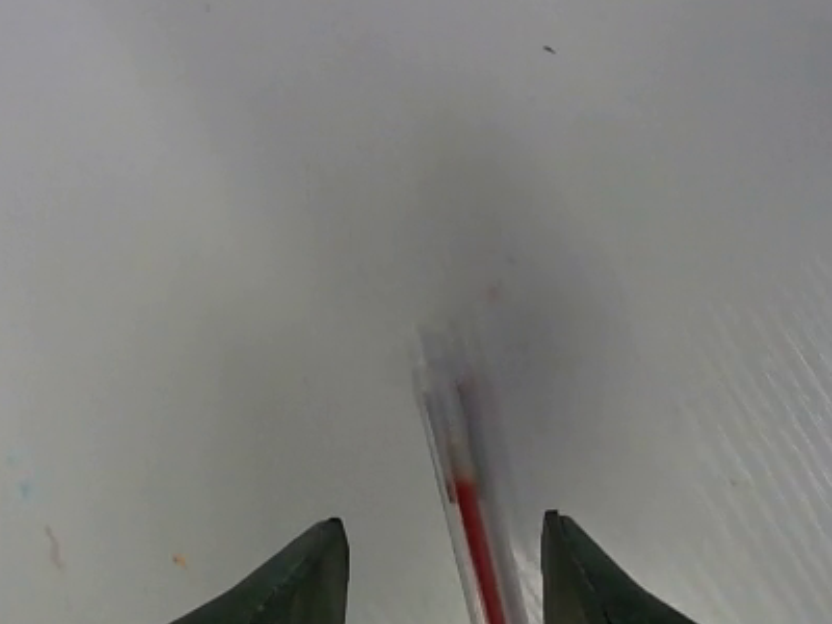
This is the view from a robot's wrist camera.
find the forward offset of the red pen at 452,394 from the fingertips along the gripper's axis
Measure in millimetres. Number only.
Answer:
37
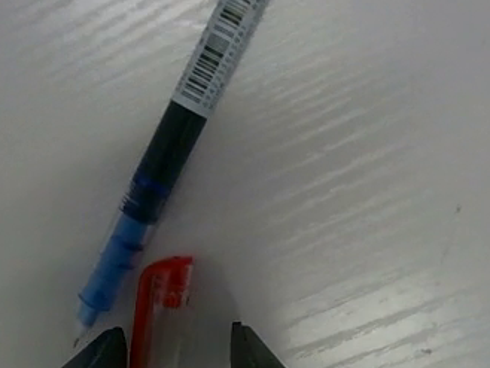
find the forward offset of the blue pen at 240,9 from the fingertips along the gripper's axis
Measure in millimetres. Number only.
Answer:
44
